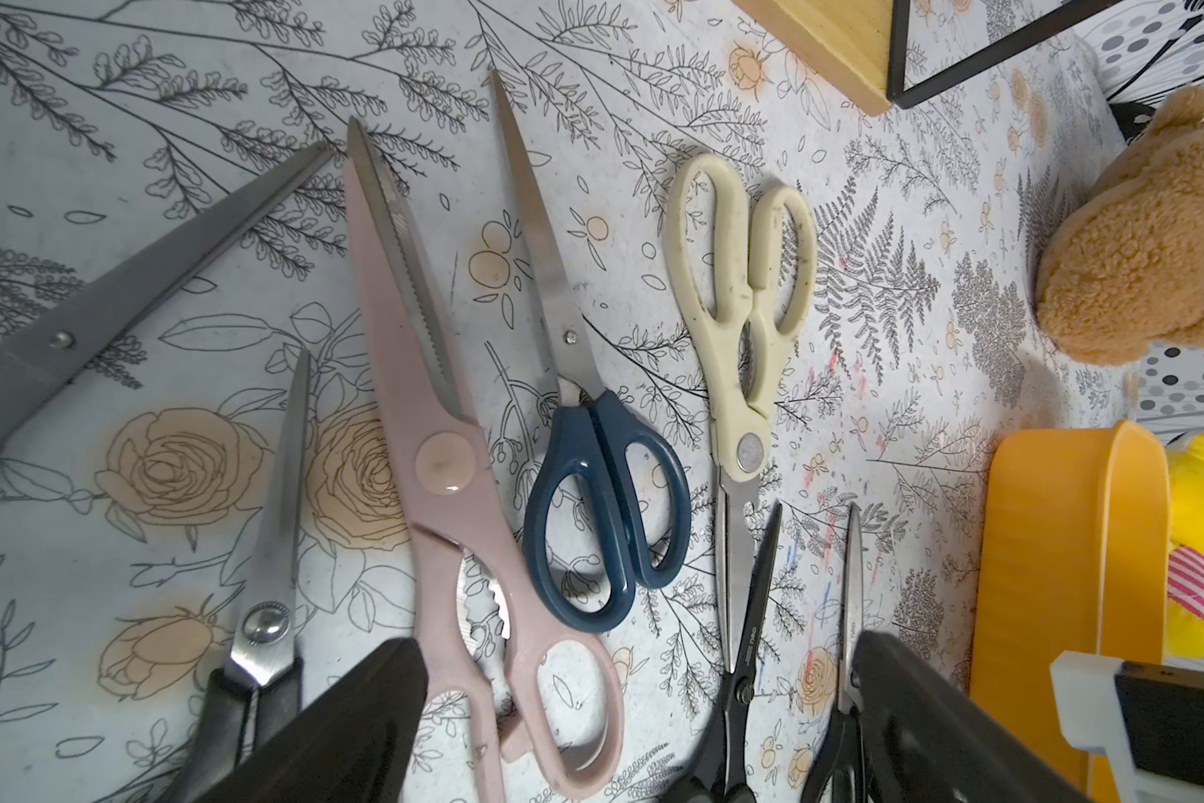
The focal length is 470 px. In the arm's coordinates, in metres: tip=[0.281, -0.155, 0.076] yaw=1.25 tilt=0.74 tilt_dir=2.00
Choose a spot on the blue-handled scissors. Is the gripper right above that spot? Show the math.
Blue-handled scissors: at (606, 521)
Spot straight below the gripper: (533, 574)
Gap right in the picture ≈ 0.027 m
Gap up in the picture ≈ 0.011 m
Picture right, in the arm's axes = (cos(yaw), sin(yaw)) = (cos(1.25), sin(1.25)) = (0.315, 0.949)
Picture up, in the arm's axes = (-sin(yaw), cos(yaw)) = (-0.949, 0.315)
Move = gap right × picture right + gap up × picture up = 0.027 × (0.315, 0.949) + 0.011 × (-0.949, 0.315) = (-0.002, 0.029) m
Target = tip + move = (0.281, -0.155) + (-0.002, 0.029) = (0.279, -0.126) m
Distance to move = √((-0.002)² + 0.029²) = 0.029 m
Lined up (within 0.02 m)? 0.029 ≥ 0.02, so no
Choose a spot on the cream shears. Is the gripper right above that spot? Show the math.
Cream shears: at (741, 317)
Spot straight below the gripper: (533, 574)
Gap right in the picture ≈ 0.090 m
Gap up in the picture ≈ 0.078 m
Picture right, in the arm's axes = (cos(yaw), sin(yaw)) = (cos(1.25), sin(1.25)) = (0.315, 0.949)
Picture up, in the arm's axes = (-sin(yaw), cos(yaw)) = (-0.949, 0.315)
Move = gap right × picture right + gap up × picture up = 0.090 × (0.315, 0.949) + 0.078 × (-0.949, 0.315) = (-0.046, 0.110) m
Target = tip + move = (0.281, -0.155) + (-0.046, 0.110) = (0.235, -0.045) m
Distance to move = √((-0.046)² + 0.110²) = 0.119 m
Lined up (within 0.02 m)? 0.119 ≥ 0.02, so no
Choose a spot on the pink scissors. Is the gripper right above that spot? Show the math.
Pink scissors: at (440, 462)
Spot straight below the gripper: (533, 574)
Gap right in the picture ≈ -0.024 m
Gap up in the picture ≈ 0.032 m
Picture right, in the arm's axes = (cos(yaw), sin(yaw)) = (cos(1.25), sin(1.25)) = (0.315, 0.949)
Picture up, in the arm's axes = (-sin(yaw), cos(yaw)) = (-0.949, 0.315)
Move = gap right × picture right + gap up × picture up = -0.024 × (0.315, 0.949) + 0.032 × (-0.949, 0.315) = (-0.038, -0.013) m
Target = tip + move = (0.281, -0.155) + (-0.038, -0.013) = (0.243, -0.168) m
Distance to move = √((-0.038)² + (-0.013)²) = 0.040 m
Lined up (within 0.02 m)? 0.040 ≥ 0.02, so no
